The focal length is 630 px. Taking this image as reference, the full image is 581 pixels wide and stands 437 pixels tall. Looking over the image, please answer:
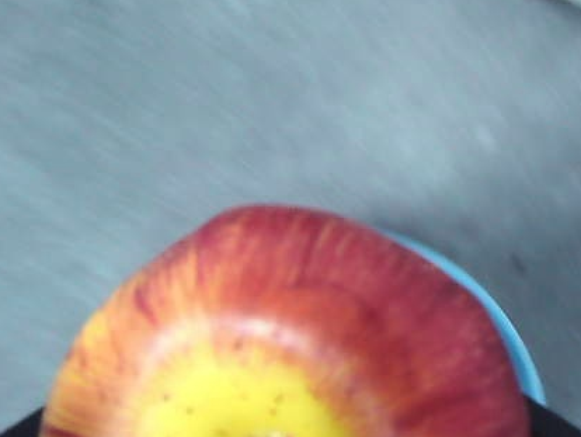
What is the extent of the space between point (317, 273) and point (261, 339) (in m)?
0.011

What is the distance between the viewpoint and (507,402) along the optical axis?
7.8 centimetres

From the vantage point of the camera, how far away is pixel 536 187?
26.0cm

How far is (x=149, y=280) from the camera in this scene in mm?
85

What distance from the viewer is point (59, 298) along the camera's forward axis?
256mm

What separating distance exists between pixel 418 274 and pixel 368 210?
17.9cm

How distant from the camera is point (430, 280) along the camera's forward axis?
0.082 meters

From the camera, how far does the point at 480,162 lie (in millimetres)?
264

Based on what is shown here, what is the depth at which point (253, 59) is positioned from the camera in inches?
11.04

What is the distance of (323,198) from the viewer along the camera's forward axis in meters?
0.262

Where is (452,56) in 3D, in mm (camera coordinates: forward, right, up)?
(277, 70, 70)

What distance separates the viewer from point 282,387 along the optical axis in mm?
74

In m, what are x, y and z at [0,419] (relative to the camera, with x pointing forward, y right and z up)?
(0.244, -0.113, -0.078)

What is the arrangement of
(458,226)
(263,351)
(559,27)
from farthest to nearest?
(559,27) → (458,226) → (263,351)

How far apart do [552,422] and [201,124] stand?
0.206m

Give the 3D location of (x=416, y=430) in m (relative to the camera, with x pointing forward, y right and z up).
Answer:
(0.072, 0.014, -0.024)

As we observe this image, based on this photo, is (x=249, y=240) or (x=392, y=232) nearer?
(x=249, y=240)

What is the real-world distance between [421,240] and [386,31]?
3.75 inches

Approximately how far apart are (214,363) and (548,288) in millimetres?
206

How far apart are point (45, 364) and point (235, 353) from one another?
7.88 inches

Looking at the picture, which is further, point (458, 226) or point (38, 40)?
point (38, 40)

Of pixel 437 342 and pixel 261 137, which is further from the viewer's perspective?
pixel 261 137

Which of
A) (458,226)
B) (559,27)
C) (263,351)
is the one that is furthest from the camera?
(559,27)
